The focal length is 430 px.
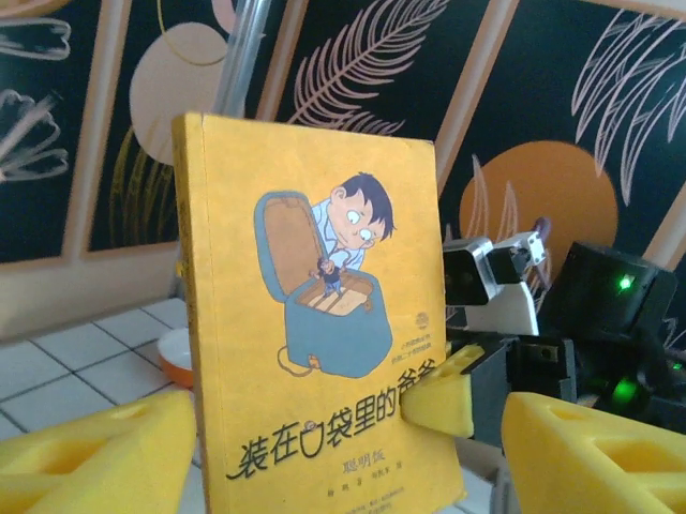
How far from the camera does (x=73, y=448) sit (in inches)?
2.81

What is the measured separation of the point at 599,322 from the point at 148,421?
305 mm

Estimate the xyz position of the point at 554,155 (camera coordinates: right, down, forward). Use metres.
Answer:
(0.323, -0.157, 0.637)

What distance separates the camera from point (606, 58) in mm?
588

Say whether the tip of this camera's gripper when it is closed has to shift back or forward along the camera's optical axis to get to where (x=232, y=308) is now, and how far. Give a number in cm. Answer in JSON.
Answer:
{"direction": "forward", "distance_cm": 8.5}

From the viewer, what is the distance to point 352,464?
0.207 m

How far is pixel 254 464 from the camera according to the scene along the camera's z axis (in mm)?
179

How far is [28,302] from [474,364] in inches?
27.28

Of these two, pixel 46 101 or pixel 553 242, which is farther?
pixel 553 242

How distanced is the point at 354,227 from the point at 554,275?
0.564 meters

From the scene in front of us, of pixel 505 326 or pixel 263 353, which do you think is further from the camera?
pixel 505 326

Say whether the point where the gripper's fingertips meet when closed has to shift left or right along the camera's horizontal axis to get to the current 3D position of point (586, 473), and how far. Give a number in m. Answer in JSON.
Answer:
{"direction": "right", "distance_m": 0.036}

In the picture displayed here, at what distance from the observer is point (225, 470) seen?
17.2 centimetres

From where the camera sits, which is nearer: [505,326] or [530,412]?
[530,412]

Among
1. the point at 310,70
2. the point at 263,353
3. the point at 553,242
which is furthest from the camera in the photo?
the point at 310,70

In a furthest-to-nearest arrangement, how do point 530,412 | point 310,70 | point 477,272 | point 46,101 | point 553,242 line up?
1. point 310,70
2. point 553,242
3. point 46,101
4. point 477,272
5. point 530,412

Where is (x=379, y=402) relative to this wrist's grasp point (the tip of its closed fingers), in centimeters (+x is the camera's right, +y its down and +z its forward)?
(1.9, 4.0, 12.6)

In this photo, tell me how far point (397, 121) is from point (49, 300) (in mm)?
643

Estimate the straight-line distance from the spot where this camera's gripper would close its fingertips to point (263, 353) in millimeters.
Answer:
98

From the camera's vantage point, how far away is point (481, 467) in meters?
0.732

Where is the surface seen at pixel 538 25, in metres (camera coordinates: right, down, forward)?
(0.288, -0.342, 0.611)

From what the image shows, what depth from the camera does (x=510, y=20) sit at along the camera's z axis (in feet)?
2.049

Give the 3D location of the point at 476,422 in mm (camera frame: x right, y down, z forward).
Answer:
(72, 87, 225)

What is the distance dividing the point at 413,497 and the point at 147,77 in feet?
2.306

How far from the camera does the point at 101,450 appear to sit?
2.67 inches

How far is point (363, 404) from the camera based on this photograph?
8.44 inches

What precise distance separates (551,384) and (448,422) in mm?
70
